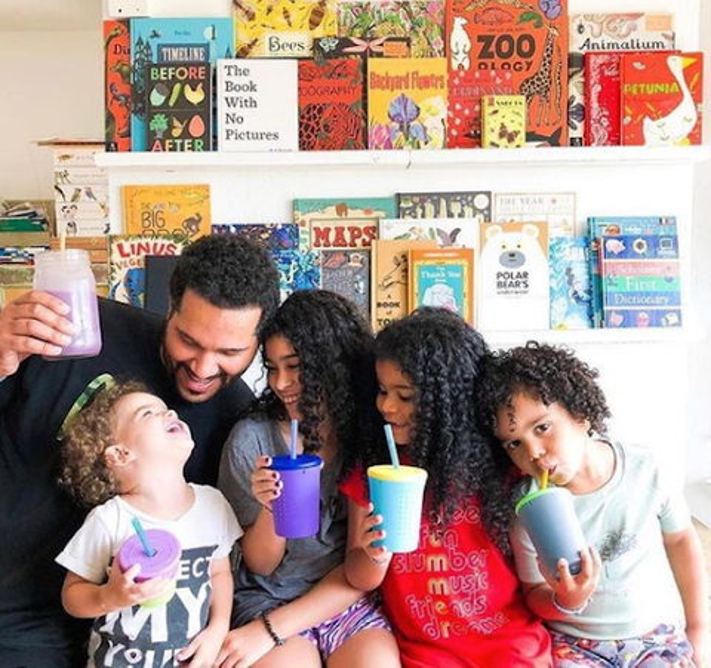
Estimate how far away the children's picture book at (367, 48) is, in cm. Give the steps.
Edge pixels: (312, 49), (410, 45)
True size ≈ 30.8 cm
Apparent size = √((410 − 312)² + (49 − 45)²) = 98 px
Focal length ≈ 780 px
Distance from the camera = focal length × true size / apparent size = 780 × 30.8 / 98 = 245.1 cm
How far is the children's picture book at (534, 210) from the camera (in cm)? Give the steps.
Edge pixels: (492, 215), (576, 214)
True size ≈ 27.4 cm
Apparent size = √((576 − 492)² + (215 − 214)²) = 84 px
Distance from the camera = focal length × true size / apparent size = 780 × 27.4 / 84 = 254.4 cm
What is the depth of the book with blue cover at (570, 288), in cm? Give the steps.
Edge pixels: (569, 236), (571, 329)
True size ≈ 30.1 cm
Apparent size = √((571 − 569)² + (329 − 236)²) = 93 px
Distance from the camera = focal length × true size / apparent size = 780 × 30.1 / 93 = 252.5 cm
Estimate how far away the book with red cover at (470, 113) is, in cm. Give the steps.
Edge pixels: (477, 70), (477, 147)
True size ≈ 24.3 cm
Apparent size = 147 − 70 = 77 px
Distance from the camera = focal length × true size / apparent size = 780 × 24.3 / 77 = 246.2 cm
